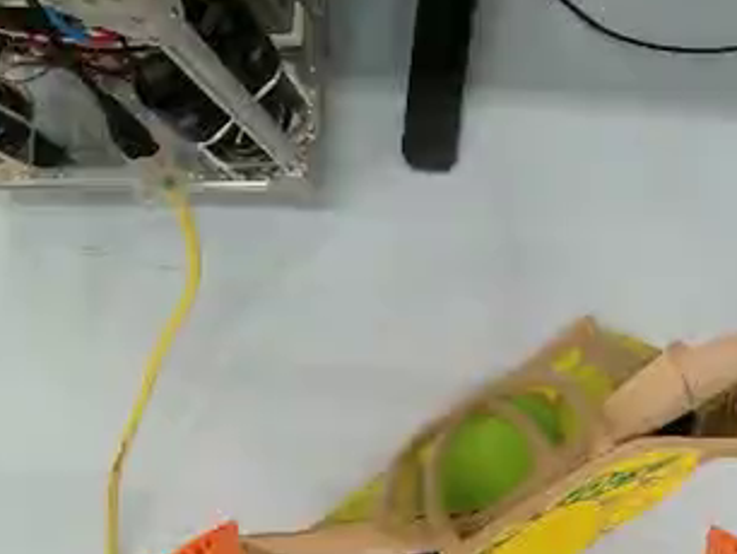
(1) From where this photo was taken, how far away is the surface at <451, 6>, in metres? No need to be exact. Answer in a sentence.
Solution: The distance between the lens and the surface at <451, 6> is 0.77 m.
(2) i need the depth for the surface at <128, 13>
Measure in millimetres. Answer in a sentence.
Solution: The surface at <128, 13> lies at roughly 445 mm from the camera.
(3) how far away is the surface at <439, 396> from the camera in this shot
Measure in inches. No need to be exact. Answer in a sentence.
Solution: The estimated depth of the surface at <439, 396> from the camera is 28 in.
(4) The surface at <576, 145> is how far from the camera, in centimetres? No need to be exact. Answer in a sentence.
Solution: The distance from the camera to the surface at <576, 145> is 74 cm.
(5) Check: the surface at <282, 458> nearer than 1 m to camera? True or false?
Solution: true
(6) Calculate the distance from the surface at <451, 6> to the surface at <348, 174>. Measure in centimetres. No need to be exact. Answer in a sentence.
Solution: The distance of the surface at <451, 6> from the surface at <348, 174> is about 23 cm.
